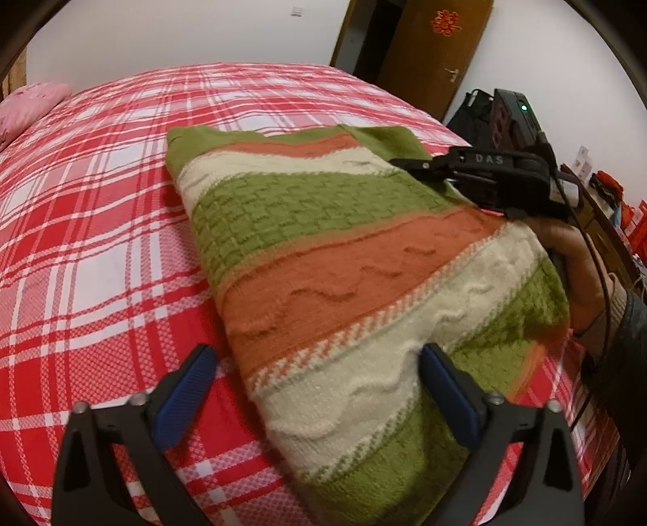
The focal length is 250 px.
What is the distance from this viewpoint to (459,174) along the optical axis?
0.152 metres

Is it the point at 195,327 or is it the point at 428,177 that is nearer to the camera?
the point at 195,327

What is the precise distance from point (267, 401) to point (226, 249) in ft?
0.188

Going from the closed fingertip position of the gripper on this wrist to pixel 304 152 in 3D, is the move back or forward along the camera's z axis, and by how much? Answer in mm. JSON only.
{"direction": "forward", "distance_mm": 36}

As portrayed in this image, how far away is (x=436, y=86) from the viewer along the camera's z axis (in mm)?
1588

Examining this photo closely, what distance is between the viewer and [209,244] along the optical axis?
0.097 m

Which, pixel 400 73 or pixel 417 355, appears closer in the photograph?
pixel 417 355

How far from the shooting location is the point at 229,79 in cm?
44.3

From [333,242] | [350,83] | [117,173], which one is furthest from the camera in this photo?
[350,83]

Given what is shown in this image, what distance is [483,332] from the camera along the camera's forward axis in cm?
10.3

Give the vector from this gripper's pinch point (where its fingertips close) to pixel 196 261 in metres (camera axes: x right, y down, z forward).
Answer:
(-0.071, -0.043, 0.005)

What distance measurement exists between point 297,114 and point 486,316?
335 millimetres

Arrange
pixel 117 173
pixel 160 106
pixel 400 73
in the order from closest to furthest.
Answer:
pixel 117 173 < pixel 160 106 < pixel 400 73

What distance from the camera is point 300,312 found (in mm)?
78

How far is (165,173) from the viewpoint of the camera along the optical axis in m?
0.179

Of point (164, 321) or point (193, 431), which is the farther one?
point (164, 321)

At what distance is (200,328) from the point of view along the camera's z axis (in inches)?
4.45

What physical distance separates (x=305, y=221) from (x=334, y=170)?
6.4 cm

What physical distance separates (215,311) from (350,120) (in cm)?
35.0

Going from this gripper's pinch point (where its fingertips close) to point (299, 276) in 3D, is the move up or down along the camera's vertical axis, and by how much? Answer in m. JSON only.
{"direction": "up", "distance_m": 0.035}

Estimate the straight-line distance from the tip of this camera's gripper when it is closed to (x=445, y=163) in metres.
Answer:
0.155

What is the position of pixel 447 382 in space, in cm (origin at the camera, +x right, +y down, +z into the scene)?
(4.8, 3.9, 7.6)

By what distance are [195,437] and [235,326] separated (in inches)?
2.27

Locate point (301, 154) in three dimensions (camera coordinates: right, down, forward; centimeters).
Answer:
(-1.0, -8.7, 16.2)

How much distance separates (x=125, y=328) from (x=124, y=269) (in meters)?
0.040

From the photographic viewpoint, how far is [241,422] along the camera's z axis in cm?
9.2

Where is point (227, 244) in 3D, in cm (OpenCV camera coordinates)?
(-3.5, -1.2, 9.2)
